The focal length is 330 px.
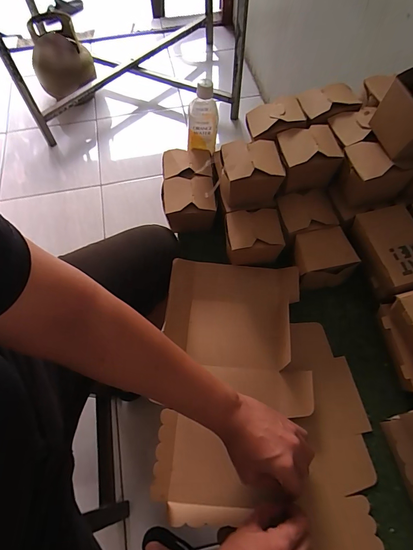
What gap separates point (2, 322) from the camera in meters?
0.264

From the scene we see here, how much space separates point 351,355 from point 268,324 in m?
0.159

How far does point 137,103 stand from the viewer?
5.649 feet

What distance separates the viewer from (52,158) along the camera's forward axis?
1525mm

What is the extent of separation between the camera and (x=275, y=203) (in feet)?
2.037

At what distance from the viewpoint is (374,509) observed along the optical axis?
475 mm

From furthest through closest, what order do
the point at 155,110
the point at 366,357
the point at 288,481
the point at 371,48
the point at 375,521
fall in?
the point at 155,110 → the point at 371,48 → the point at 366,357 → the point at 375,521 → the point at 288,481

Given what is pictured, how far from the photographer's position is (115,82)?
1.668 m

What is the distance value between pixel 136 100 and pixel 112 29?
39.02 inches

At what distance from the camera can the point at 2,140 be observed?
4.997 feet

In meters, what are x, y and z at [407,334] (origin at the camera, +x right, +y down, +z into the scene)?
(0.322, 0.095, 0.524)

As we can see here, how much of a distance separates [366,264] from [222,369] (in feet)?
1.022

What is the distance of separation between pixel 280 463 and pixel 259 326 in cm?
24.1

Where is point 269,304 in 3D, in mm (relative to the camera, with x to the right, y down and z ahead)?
(118, 55, 609)

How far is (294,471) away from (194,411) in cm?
14.3

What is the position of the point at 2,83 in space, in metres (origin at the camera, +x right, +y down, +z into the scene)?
(-0.972, -0.912, 1.556)

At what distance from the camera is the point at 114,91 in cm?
171.5

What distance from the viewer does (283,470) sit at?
0.402 m

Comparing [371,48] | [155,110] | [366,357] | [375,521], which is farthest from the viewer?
[155,110]

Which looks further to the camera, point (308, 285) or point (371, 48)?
point (371, 48)

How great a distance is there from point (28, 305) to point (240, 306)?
15.94 inches

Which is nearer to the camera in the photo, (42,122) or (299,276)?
(299,276)

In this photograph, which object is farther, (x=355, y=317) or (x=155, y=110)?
(x=155, y=110)
